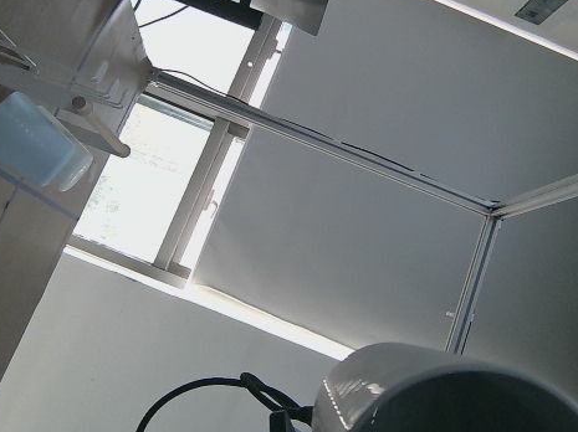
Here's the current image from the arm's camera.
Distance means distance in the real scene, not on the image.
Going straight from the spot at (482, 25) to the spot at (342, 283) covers 4.7ft.
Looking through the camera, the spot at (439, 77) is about 9.0ft away.
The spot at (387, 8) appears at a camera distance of 9.0ft.
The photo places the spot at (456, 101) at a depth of 9.0ft.
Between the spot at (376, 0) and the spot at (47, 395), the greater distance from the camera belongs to the spot at (376, 0).
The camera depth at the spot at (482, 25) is 9.1ft.
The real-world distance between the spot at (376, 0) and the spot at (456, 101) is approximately 2.0ft.
